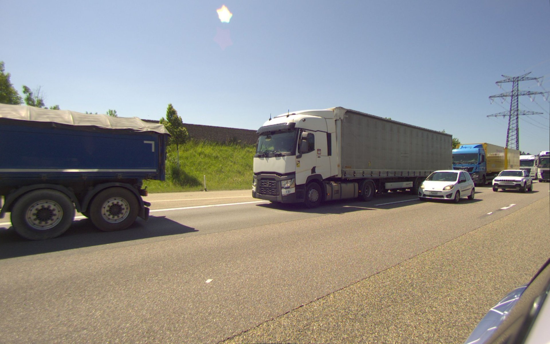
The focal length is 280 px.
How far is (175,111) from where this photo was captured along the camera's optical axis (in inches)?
919

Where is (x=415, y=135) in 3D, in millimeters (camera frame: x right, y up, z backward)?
(8276, 1832, -16354)

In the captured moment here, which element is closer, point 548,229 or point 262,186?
point 548,229

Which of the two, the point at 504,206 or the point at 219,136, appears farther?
the point at 219,136

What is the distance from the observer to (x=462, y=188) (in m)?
13.0

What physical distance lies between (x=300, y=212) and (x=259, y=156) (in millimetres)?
3031

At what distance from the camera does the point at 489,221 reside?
26.6 feet

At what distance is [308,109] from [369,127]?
3.71m

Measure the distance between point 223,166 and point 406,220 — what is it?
20279 mm

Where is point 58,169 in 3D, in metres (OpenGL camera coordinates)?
(-4.42, -0.02, -5.90)

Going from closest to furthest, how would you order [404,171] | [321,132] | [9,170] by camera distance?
1. [9,170]
2. [321,132]
3. [404,171]

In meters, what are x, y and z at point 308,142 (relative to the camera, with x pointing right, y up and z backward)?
(1.44, 0.97, -11.11)

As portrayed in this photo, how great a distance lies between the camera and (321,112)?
1144 centimetres

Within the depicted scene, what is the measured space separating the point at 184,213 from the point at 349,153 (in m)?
7.09

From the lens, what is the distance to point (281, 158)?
410 inches

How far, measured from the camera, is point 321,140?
11.1m

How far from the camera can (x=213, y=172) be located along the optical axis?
25147 mm

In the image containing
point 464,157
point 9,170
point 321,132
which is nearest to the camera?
point 9,170

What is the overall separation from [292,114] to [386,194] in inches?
355

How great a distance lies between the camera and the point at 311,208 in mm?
10763

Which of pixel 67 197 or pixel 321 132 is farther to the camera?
pixel 321 132

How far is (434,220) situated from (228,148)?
2325 centimetres

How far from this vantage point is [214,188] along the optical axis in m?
20.1
